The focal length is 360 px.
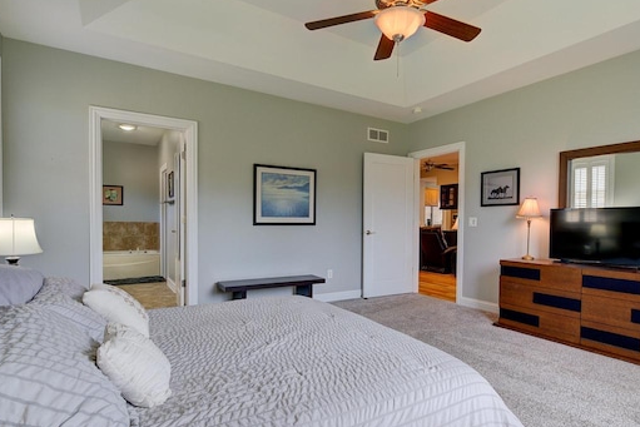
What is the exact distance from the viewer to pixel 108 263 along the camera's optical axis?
620 centimetres

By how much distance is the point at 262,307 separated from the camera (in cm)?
215

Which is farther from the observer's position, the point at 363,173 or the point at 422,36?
the point at 363,173

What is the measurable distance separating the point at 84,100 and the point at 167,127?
2.33 ft

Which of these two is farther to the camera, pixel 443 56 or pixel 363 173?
pixel 363 173

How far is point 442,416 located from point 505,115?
13.2 ft

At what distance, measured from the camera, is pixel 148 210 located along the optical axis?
7.68m

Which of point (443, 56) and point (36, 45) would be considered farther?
point (443, 56)

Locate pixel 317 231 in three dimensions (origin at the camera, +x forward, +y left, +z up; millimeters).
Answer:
(4696, 20, -240)

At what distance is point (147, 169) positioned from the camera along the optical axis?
775 cm

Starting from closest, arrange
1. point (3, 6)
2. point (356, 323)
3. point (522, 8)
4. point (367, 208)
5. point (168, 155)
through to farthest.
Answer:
point (356, 323) → point (3, 6) → point (522, 8) → point (367, 208) → point (168, 155)

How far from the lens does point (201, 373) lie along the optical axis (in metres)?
1.21

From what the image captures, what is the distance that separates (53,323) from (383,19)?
94.5 inches

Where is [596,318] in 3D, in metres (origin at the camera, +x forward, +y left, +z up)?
(2.83, -2.35, -0.89)

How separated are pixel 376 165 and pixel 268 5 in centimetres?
234

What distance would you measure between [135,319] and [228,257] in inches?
102

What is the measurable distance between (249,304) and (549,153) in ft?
11.4

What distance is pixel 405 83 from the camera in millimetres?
4676

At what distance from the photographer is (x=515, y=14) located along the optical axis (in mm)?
3395

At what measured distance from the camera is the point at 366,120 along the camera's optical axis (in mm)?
5114

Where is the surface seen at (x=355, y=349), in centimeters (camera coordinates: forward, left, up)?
(139, -14, -55)

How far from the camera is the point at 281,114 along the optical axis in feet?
14.7

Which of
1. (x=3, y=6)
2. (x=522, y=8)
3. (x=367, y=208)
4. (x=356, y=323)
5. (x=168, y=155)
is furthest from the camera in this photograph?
(x=168, y=155)
